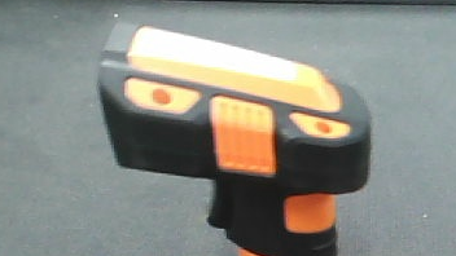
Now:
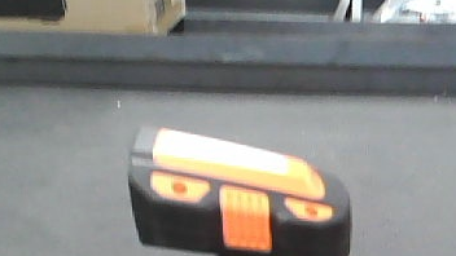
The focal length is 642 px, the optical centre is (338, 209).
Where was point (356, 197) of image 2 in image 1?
[374, 114]
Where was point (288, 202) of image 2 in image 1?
[295, 116]
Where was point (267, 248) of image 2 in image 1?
[270, 172]
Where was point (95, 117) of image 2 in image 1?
[90, 28]
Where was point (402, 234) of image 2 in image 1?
[422, 157]
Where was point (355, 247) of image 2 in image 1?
[373, 171]
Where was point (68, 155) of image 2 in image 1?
[61, 70]
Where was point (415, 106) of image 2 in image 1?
[437, 18]
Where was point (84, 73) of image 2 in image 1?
out of view
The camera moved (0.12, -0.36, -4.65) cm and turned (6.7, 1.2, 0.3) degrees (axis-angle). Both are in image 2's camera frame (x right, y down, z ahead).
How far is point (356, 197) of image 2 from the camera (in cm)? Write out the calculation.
In image 1: (374, 114)
Lens distortion: small
Without the rotation = (374, 114) rotated by (-6.7, -1.2, -0.3) degrees = (360, 190)
Shift in y = 190 - 197 = -7 px, too small to triangulate
Estimated depth ~ 64.2 cm
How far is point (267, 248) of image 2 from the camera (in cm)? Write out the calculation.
In image 1: (270, 172)
Lens distortion: small
Without the rotation = (270, 172) rotated by (-6.7, -1.2, -0.3) degrees = (256, 248)
Shift in x = 256 - 267 = -11 px
Pixels from centre = 256 - 338 = -82 px
Depth = (focal length * move right - pixels from centre * move ahead) / shift = (642 * 0.12 - (-82) * (-4.65)) / (-11) = (77.04 - 381.3) / (-11) = -304.26 / (-11) = 27.7 cm
